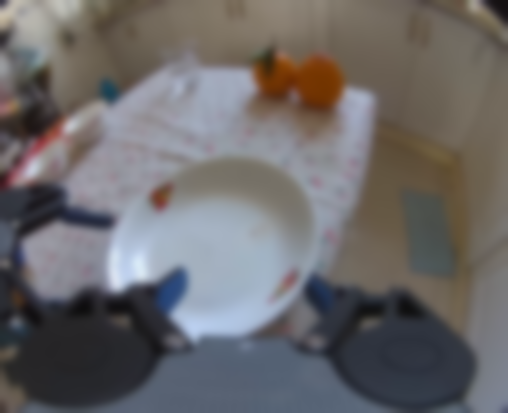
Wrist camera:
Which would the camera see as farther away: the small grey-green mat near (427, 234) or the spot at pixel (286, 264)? The small grey-green mat near (427, 234).
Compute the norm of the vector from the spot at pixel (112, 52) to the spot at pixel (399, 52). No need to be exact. They're about 197 centimeters apart.
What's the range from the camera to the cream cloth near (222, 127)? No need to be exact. Around 35 centimeters.
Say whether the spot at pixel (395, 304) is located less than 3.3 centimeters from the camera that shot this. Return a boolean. false
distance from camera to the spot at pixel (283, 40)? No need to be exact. The camera is 88 centimeters from the spot at pixel (283, 40).
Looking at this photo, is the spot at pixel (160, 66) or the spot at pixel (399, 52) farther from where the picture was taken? The spot at pixel (160, 66) is more distant.
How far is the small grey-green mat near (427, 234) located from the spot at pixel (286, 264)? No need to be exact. Roughly 91 centimeters.
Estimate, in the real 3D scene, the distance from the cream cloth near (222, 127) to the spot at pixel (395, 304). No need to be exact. About 34 centimeters, straight-line.
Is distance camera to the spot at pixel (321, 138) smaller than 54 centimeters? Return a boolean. true
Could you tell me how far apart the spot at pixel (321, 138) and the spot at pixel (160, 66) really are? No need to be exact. I get 158 centimeters.
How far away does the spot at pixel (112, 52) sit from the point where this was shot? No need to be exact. It's roughly 134 centimeters from the lens.
